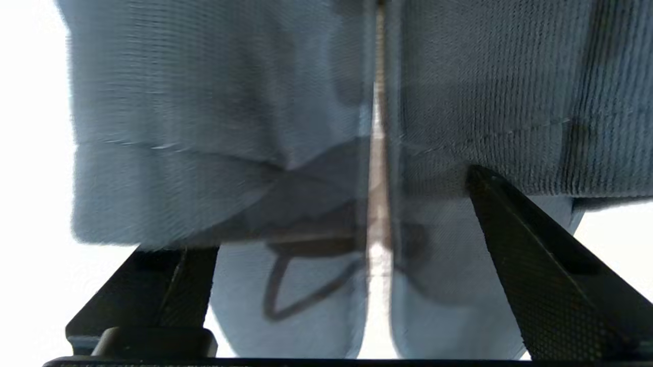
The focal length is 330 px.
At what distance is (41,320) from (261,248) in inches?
4.89

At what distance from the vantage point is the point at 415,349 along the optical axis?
0.556 ft

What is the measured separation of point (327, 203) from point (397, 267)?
1.83 inches

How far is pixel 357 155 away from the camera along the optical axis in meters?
0.13

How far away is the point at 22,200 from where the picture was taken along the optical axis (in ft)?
0.45

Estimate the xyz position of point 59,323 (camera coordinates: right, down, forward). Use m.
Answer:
(-0.136, 0.070, 0.166)

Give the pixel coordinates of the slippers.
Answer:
(203, 102)

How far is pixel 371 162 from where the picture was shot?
0.13 meters

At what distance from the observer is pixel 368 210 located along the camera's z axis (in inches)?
5.55

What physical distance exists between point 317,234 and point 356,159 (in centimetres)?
3.5

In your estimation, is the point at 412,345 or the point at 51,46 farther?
the point at 412,345

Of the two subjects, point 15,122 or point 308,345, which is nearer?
point 15,122

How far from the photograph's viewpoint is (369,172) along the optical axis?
5.31 inches

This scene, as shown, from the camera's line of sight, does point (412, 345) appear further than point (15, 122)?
Yes

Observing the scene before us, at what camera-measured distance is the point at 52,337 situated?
170 mm

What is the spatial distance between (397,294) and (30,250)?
16.8cm

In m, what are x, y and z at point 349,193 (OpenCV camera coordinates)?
(0.009, 0.003, 0.136)

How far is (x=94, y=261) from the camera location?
0.15 m
